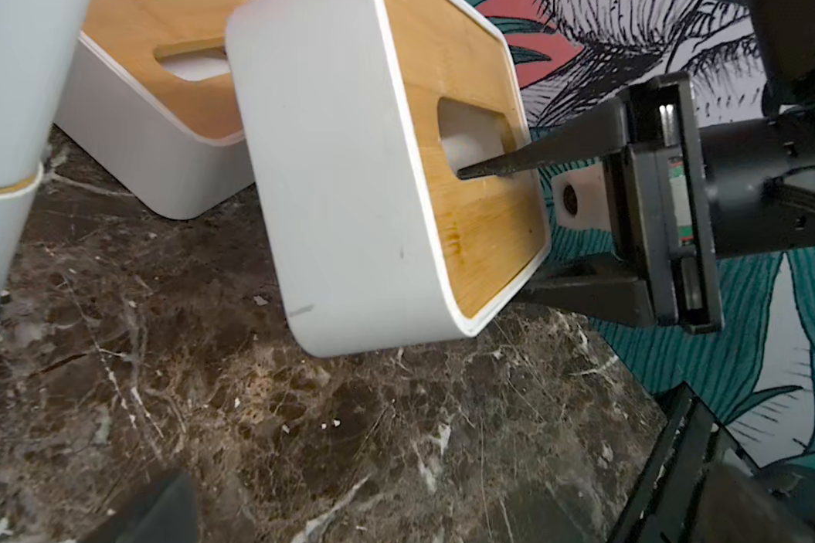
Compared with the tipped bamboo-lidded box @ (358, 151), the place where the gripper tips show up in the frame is lower.
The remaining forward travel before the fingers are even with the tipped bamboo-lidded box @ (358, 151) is 8.1cm.
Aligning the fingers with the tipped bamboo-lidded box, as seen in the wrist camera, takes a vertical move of 3.1cm up.
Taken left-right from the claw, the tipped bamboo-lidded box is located 2.5cm to the left.
